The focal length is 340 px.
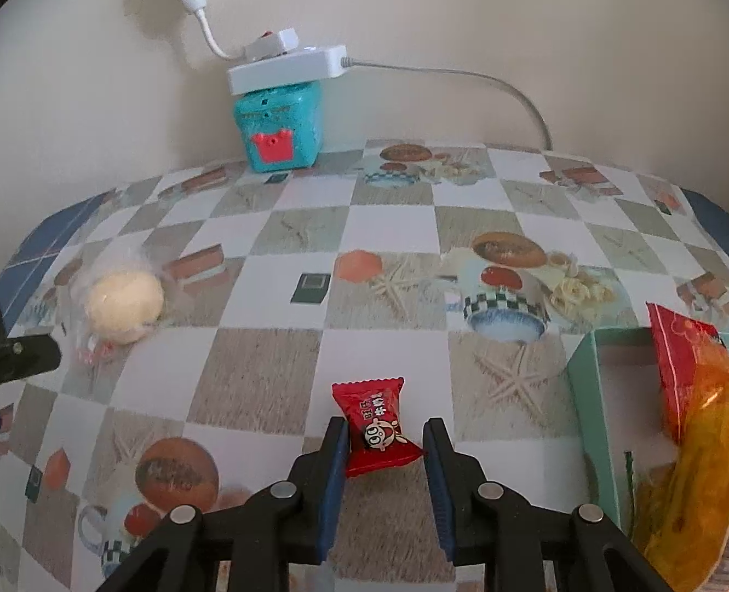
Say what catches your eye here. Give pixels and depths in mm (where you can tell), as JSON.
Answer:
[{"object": "orange snack bag", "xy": [727, 476]}, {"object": "red candy", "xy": [376, 427], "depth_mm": 109}, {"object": "green box", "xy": [585, 367], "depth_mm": 128}, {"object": "checkered tablecloth", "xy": [260, 358], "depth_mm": 173}]

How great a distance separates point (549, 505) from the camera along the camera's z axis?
0.351ft

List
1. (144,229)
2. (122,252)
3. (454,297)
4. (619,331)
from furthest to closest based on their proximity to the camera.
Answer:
(144,229)
(122,252)
(454,297)
(619,331)

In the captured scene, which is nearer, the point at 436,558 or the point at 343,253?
the point at 436,558

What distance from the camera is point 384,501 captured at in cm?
11.8

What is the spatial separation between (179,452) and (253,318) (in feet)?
0.29

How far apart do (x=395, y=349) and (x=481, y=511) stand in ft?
0.36

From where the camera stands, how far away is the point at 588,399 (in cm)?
12.1

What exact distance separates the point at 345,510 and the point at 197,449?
7.9 cm

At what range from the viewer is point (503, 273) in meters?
0.20

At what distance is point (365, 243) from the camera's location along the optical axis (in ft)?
0.76

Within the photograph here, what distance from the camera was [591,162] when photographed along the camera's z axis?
0.32 meters

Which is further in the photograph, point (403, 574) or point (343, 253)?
point (343, 253)

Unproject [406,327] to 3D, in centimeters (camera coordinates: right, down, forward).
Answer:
(2.2, 1.7, 17.9)

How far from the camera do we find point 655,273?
0.20 m

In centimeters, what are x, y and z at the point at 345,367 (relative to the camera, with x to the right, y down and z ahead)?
(-1.0, 3.6, 16.5)

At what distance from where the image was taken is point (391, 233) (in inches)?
9.36

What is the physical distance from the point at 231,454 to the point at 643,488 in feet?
0.64
